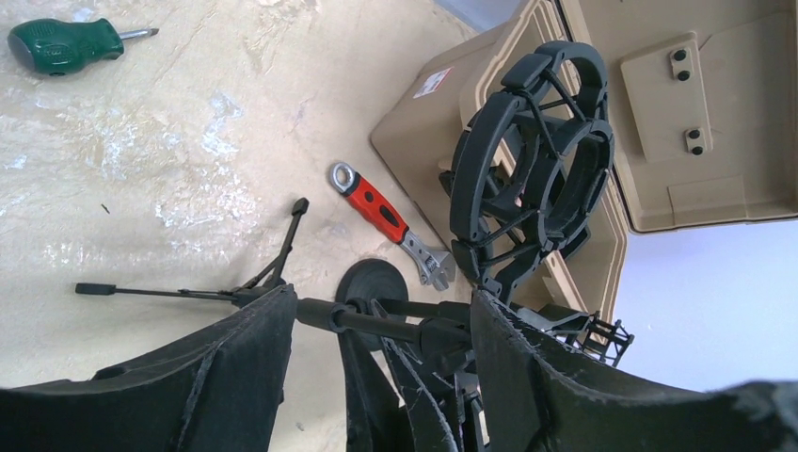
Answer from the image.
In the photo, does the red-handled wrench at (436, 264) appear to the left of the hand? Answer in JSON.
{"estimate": false}
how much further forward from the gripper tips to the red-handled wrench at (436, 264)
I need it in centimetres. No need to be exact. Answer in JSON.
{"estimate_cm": 26}
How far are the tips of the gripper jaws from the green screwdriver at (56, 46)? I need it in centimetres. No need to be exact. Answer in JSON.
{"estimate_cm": 28}
